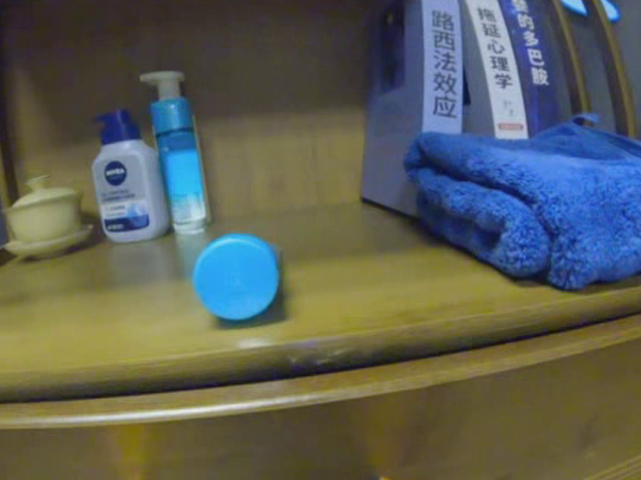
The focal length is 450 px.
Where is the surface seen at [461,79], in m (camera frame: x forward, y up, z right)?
(0.345, 0.156, 0.119)

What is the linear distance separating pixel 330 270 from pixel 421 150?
139 millimetres

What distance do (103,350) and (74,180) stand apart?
1.294 feet

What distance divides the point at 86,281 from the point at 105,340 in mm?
124

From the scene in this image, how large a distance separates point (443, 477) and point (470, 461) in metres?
0.01

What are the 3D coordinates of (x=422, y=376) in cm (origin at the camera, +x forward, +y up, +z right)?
(13.2, -4.7, 3.3)

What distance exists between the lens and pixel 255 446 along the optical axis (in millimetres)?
121

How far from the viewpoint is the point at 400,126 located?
39.9 centimetres

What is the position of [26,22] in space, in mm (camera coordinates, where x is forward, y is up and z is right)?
(406, 329, -330)

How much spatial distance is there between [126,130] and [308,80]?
0.21 meters

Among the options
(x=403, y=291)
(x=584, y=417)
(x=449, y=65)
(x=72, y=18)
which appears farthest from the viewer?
(x=72, y=18)

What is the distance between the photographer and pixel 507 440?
139 millimetres

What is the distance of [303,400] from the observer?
0.403ft

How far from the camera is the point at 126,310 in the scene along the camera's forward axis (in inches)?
7.72

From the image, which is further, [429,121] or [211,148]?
[211,148]

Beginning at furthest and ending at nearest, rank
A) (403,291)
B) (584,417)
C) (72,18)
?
1. (72,18)
2. (403,291)
3. (584,417)

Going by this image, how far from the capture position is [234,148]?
49.4 cm

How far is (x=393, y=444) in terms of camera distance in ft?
0.42

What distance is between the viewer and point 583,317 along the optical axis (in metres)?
0.17

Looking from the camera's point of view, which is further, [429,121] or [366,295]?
[429,121]

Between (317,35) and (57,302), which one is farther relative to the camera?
(317,35)

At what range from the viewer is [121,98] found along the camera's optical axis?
0.46 meters

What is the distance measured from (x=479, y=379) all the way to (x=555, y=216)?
0.287 ft
